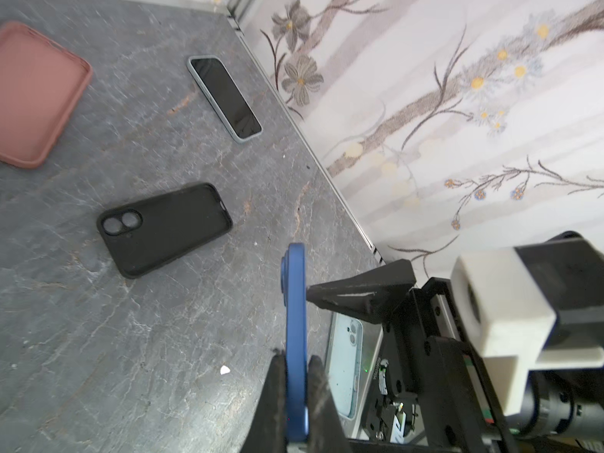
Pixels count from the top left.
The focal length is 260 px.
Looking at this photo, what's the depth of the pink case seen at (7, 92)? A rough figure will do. 25 centimetres
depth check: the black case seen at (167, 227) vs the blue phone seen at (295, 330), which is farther the black case
